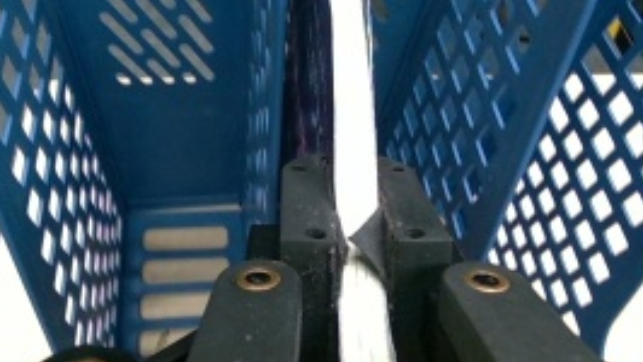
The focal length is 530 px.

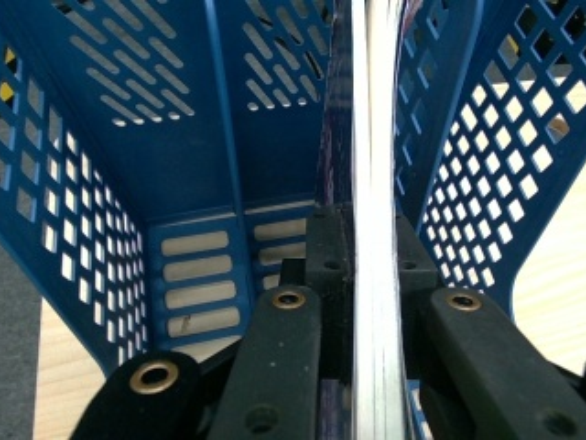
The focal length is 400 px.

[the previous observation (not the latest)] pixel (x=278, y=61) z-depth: 5.7 inches
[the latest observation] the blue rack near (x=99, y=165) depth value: 10.3 inches
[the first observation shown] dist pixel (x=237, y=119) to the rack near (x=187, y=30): 2.9 inches
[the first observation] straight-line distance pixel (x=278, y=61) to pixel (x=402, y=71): 5.4 inches
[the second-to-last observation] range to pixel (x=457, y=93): 8.6 inches
